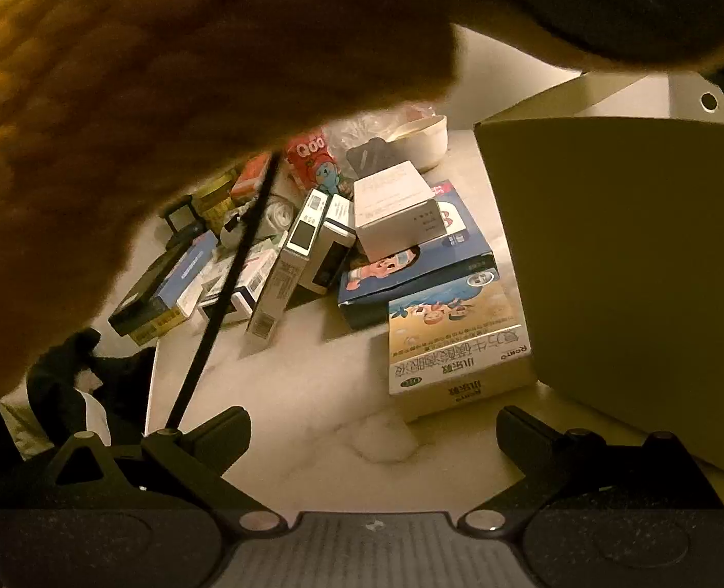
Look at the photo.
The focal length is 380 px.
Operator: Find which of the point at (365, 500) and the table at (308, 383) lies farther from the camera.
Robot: the table at (308, 383)
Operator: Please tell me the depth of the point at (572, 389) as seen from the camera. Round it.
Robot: 13 centimeters
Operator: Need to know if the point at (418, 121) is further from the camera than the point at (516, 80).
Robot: no
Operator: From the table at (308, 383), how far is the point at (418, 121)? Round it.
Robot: 45 centimeters
